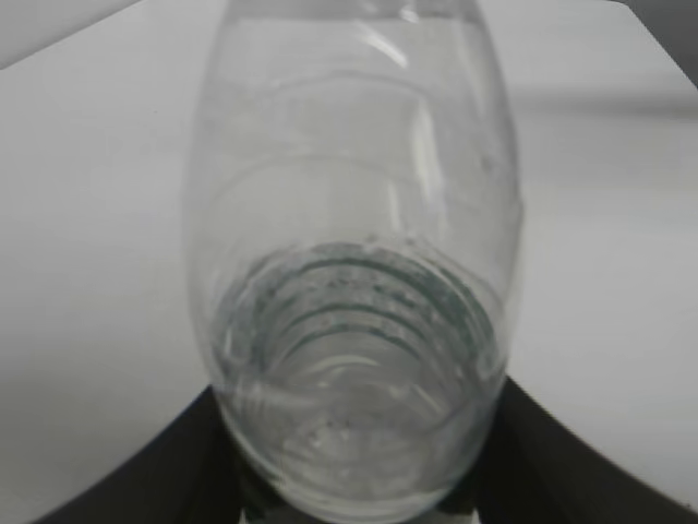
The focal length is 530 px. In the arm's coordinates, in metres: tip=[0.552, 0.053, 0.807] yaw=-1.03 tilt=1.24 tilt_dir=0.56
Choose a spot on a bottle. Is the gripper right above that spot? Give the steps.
Bottle: at (352, 201)
Going straight down, the gripper lands at: (364, 512)
Gap right in the picture: about -0.005 m
Gap up in the picture: about 0.171 m
Picture right, in the arm's axes = (cos(yaw), sin(yaw)) = (cos(-1.03), sin(-1.03)) = (0.515, -0.857)
Picture up, in the arm's axes = (-sin(yaw), cos(yaw)) = (0.857, 0.515)
Move = gap right * picture right + gap up * picture up = -0.005 * (0.515, -0.857) + 0.171 * (0.857, 0.515) = (0.144, 0.092) m
Target = tip + move = (0.552, 0.053) + (0.144, 0.092) = (0.696, 0.145) m
Distance to move = sqrt(0.144^2 + 0.092^2) = 0.171 m
Lined up (within 0.02 m)? 0.171 >= 0.02, so no
